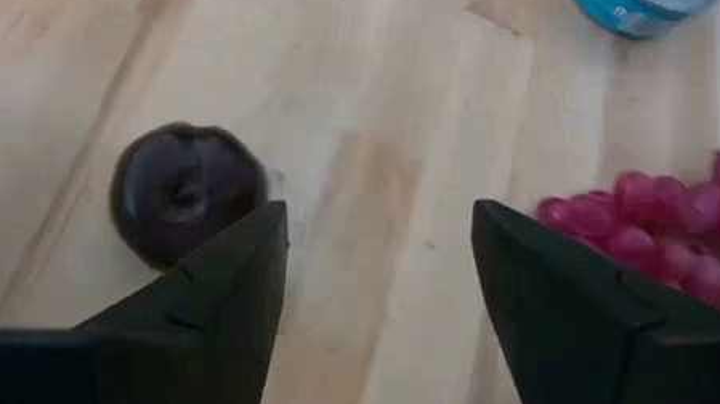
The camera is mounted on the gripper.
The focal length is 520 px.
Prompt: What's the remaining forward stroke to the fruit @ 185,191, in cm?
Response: 5.7 centimetres

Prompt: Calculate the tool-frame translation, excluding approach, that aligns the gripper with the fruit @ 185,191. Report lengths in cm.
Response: Left: 6.0 centimetres, then down: 2.3 centimetres

